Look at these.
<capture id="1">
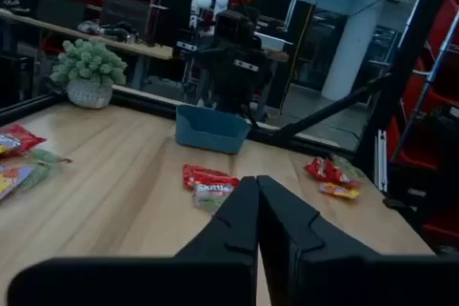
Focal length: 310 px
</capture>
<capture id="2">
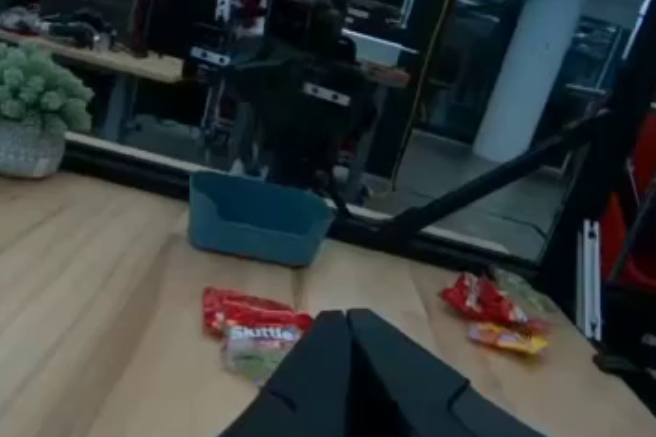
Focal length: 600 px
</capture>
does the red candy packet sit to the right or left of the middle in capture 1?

right

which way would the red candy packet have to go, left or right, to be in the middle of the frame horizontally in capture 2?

left

